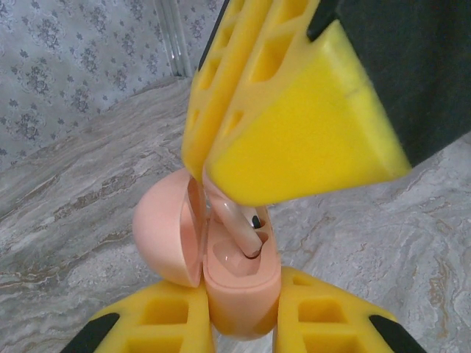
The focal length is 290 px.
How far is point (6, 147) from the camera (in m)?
0.498
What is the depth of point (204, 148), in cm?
7.7
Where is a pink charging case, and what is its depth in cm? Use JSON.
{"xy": [182, 240], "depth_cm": 6.8}
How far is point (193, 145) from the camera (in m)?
0.076
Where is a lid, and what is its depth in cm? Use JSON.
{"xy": [169, 220], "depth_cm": 6.7}
